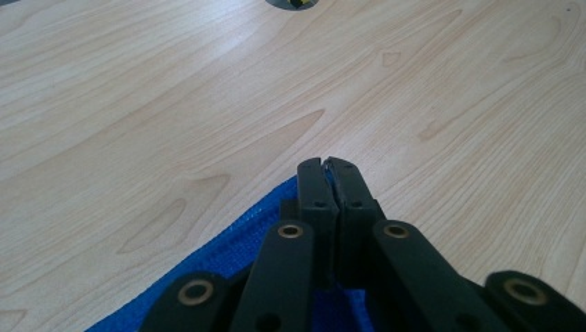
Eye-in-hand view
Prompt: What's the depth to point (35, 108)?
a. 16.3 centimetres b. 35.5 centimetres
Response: a

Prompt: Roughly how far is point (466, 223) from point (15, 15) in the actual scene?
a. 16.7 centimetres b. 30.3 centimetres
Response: b

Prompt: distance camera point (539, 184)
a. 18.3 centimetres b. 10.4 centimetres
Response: a

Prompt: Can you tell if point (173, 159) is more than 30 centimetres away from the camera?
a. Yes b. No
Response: b

